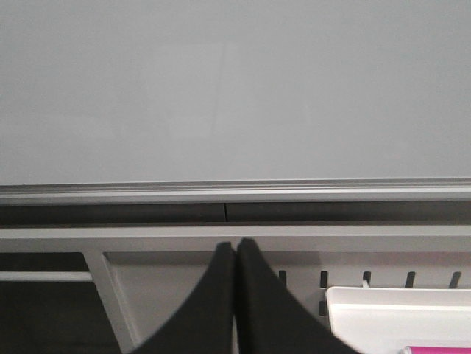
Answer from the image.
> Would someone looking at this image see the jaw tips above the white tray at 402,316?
yes
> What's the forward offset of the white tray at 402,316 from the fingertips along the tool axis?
18.0 cm
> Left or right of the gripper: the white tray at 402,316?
right
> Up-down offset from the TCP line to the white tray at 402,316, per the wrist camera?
18.7 cm down
